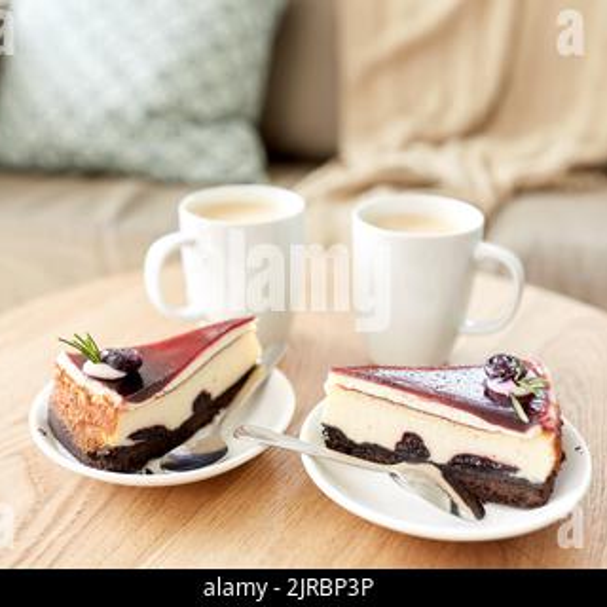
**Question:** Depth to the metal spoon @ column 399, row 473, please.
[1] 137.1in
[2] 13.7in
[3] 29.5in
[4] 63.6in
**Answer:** [3] 29.5in

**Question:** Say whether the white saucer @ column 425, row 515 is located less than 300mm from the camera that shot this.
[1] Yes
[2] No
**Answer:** [2] No

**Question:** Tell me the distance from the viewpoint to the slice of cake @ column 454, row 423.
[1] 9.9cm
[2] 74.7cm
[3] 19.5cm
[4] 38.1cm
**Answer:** [2] 74.7cm

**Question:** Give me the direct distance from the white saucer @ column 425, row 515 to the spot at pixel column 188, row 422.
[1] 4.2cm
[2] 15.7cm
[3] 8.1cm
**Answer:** [2] 15.7cm

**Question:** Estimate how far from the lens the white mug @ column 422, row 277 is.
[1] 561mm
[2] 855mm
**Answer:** [2] 855mm

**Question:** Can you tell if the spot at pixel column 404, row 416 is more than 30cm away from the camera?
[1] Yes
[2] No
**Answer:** [1] Yes

